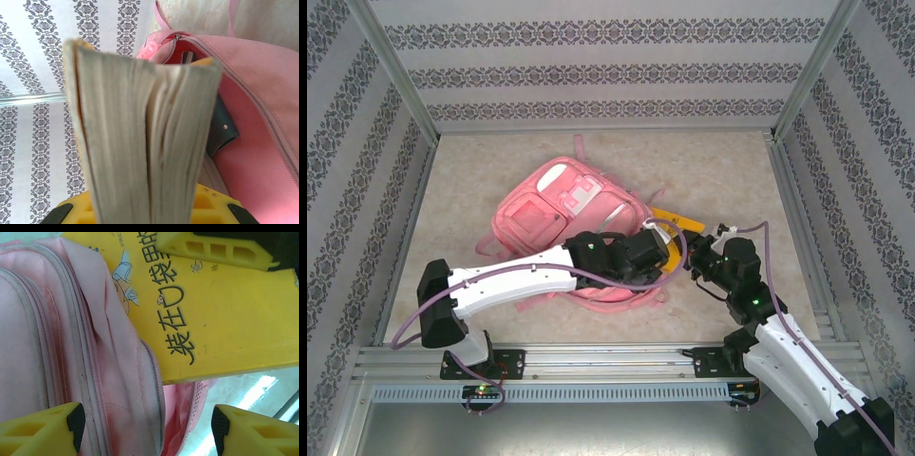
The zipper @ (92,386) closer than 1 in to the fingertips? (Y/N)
N

